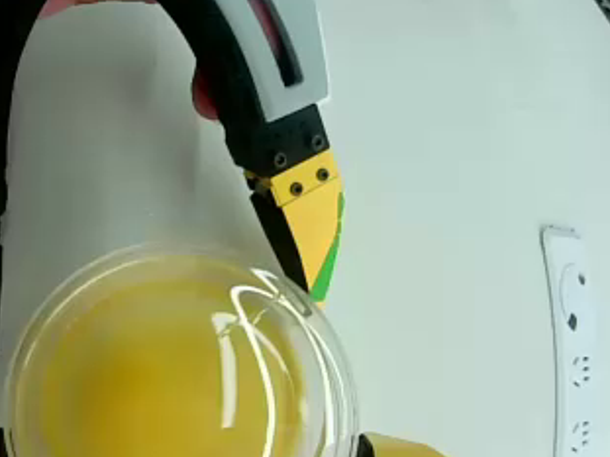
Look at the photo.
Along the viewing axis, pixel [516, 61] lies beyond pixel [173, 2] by 208 mm.
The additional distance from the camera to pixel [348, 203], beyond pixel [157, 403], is 78 mm.
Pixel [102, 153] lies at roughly 148 mm from the camera.
